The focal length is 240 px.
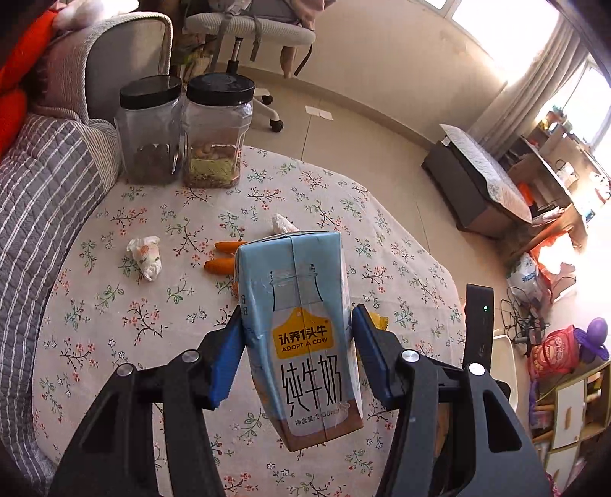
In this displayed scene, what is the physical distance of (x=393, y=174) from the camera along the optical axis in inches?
43.42

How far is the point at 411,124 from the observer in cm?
146.3

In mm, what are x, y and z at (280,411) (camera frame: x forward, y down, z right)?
(100, 80, -10)

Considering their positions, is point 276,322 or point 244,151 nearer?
point 276,322

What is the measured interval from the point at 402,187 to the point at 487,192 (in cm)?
44.5

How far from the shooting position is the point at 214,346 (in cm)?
8.5

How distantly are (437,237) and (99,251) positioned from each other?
114.4 centimetres

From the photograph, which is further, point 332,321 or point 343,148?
point 343,148

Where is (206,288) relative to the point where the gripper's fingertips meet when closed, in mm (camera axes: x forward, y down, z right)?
(128, 6, -110)

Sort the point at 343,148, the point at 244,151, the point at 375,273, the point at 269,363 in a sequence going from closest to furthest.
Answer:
the point at 269,363, the point at 375,273, the point at 244,151, the point at 343,148

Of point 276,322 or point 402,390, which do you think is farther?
point 276,322

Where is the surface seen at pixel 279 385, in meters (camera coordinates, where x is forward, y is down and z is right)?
(0.100, 0.064, -0.010)

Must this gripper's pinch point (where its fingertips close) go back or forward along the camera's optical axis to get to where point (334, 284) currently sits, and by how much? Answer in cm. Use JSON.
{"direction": "back", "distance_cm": 2.3}

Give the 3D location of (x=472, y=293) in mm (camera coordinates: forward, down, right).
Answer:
(167, 36, 153)

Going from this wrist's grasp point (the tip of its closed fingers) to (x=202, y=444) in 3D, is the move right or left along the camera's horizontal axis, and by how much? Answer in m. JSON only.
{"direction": "left", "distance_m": 0.025}

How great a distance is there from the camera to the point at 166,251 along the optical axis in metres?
0.263

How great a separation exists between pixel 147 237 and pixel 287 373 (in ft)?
0.775

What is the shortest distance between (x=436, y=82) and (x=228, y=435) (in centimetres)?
197.6

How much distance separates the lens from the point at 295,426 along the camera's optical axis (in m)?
0.100

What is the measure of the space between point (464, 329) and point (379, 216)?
278 millimetres

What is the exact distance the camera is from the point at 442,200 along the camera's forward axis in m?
1.167

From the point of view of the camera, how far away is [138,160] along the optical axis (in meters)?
0.266

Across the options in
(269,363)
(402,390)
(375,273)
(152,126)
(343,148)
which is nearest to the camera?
(402,390)

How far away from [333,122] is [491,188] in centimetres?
93.7

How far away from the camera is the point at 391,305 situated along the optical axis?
1.068ft

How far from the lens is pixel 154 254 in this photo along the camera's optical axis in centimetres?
23.6

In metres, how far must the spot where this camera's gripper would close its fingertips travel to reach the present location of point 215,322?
0.152
